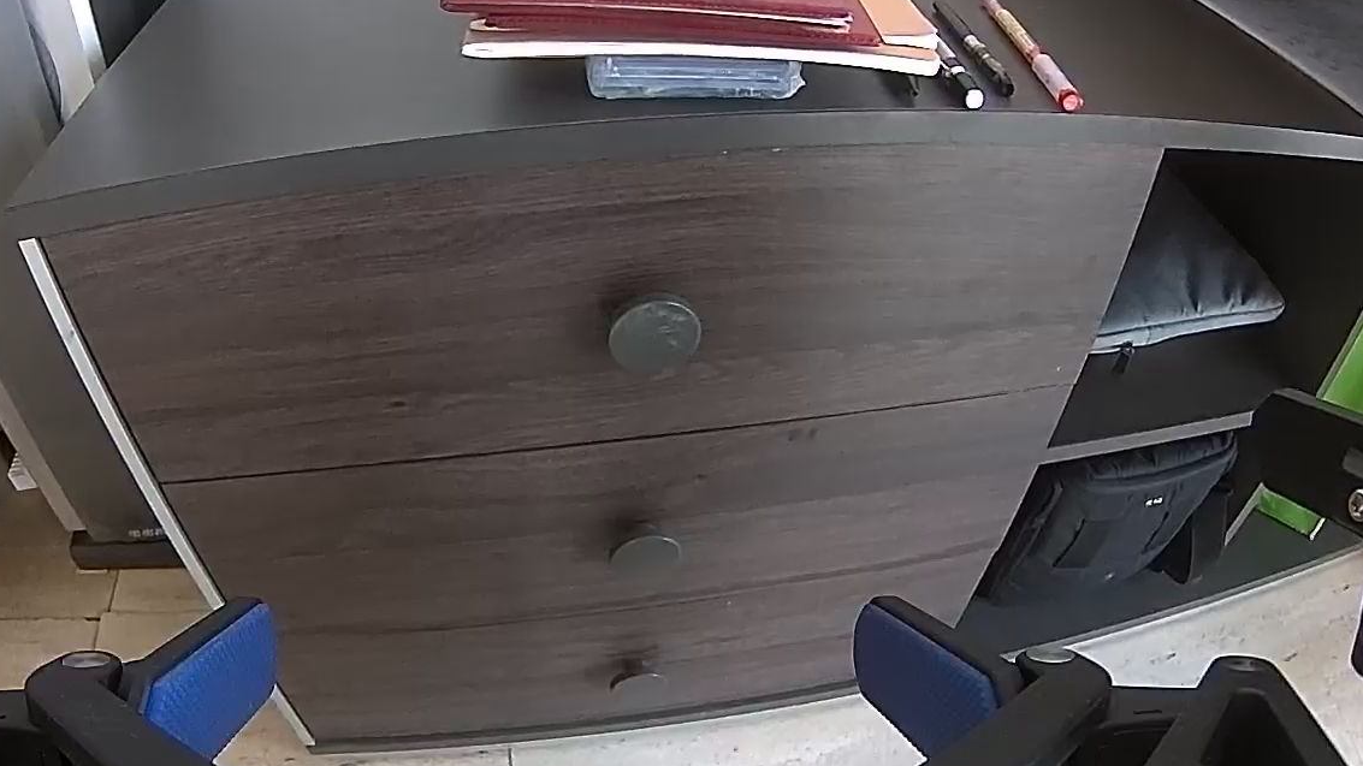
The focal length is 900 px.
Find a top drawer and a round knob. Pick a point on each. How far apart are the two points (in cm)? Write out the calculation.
Top drawer: pixel (588, 302), depth: about 42.6 cm
Round knob: pixel (656, 334), depth: about 42.6 cm
Difference across the image: about 3.6 cm
Depth difference = 42.6 - 42.6 = 0.0 cm
Straight-line distance = sqrt(difference across the image^2 + depth difference^2) = sqrt(3.6^2 + 0.0^2) = 3.6 cm
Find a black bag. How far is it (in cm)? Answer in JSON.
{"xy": [1096, 520], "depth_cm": 69.2}
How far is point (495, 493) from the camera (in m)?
0.522
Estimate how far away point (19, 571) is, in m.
0.918
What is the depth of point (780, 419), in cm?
50.3
